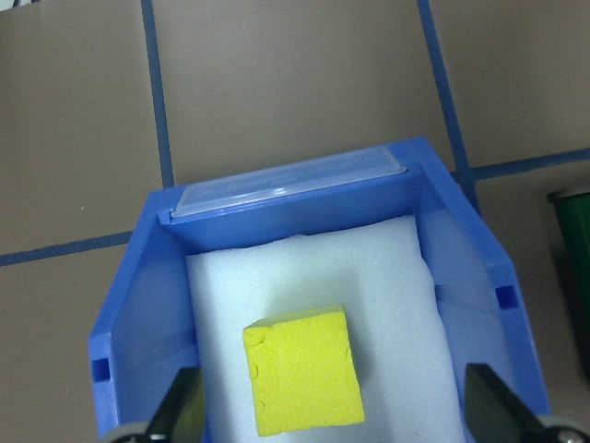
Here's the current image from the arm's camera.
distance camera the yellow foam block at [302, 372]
Approximately 0.238 meters.

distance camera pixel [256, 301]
Approximately 0.306 meters.

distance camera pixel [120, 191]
Approximately 0.362 meters.

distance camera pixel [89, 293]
Approximately 0.352 meters.

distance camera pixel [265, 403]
Approximately 0.238 meters.

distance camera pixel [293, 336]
Approximately 0.242 meters.

